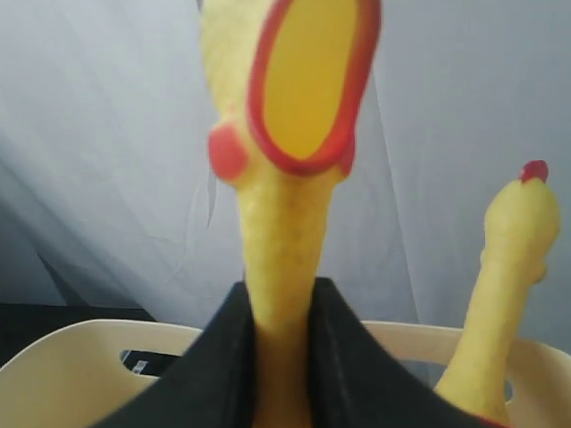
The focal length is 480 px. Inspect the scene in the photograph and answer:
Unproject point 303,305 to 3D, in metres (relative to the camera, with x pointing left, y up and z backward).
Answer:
(-0.004, -0.018, -0.098)

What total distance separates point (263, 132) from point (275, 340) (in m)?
0.04

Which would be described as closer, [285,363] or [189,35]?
[285,363]

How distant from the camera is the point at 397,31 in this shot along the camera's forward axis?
1.144 feet

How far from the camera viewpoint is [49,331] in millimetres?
939

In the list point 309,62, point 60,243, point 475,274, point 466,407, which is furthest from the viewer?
point 60,243

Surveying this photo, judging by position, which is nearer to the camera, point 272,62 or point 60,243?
point 272,62

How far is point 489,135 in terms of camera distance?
1.213ft

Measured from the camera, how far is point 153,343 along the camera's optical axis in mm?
349

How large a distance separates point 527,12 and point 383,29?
9.4 cm

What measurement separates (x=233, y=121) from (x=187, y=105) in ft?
1.24

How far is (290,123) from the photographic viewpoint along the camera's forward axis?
3.16 inches

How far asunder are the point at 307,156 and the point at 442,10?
0.30 meters

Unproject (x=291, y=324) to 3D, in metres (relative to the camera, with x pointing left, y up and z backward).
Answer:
(-0.001, -0.022, -0.097)

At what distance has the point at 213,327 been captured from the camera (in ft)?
0.31

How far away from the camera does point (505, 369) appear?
24.6 cm

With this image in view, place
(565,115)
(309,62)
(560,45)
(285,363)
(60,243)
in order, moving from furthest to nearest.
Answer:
(60,243), (565,115), (560,45), (285,363), (309,62)

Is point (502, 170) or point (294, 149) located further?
point (502, 170)

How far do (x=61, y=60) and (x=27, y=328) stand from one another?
26.70 inches

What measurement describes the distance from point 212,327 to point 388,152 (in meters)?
0.34

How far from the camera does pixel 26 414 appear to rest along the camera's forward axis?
13.57 inches

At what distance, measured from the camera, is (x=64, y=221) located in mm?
639

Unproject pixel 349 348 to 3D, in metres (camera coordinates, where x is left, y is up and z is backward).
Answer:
(-0.011, -0.023, -0.085)
